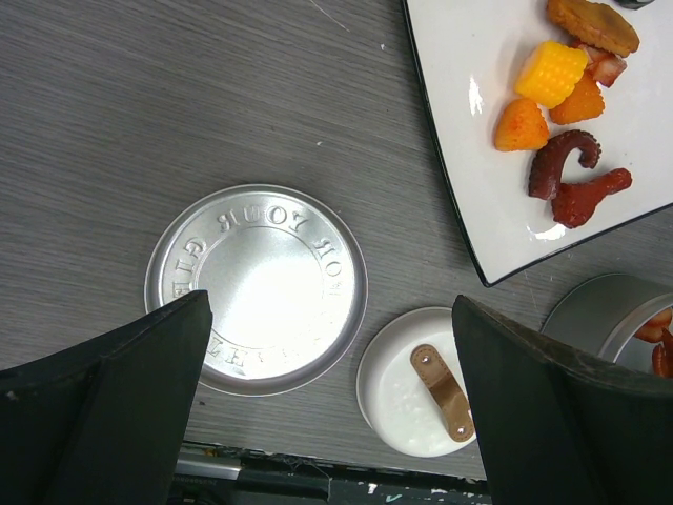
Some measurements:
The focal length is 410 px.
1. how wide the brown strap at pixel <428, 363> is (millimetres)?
Close to 18 mm.
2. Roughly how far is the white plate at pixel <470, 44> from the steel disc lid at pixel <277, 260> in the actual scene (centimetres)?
~18.4 cm
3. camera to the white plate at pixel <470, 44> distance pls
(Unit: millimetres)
Roughly 257 mm.
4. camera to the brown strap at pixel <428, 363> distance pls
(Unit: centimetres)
It's about 27.5 cm away.
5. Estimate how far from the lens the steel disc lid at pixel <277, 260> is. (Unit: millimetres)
The depth is 270 mm.
